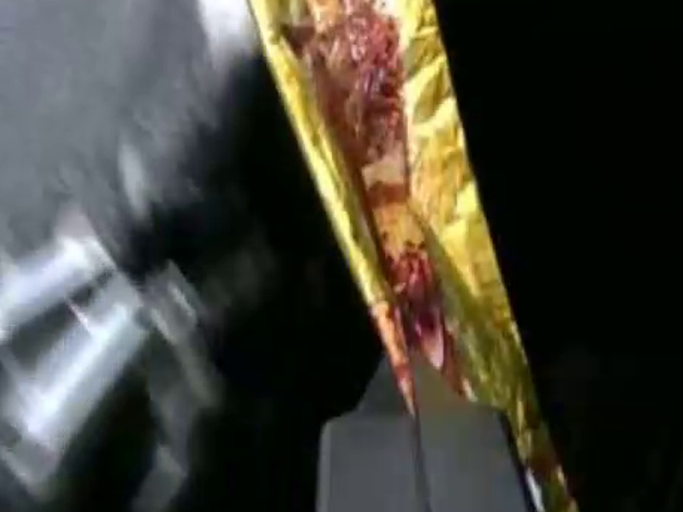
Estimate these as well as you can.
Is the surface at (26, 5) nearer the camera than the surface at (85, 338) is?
No
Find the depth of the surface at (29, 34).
484 mm
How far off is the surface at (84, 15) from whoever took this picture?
485 mm
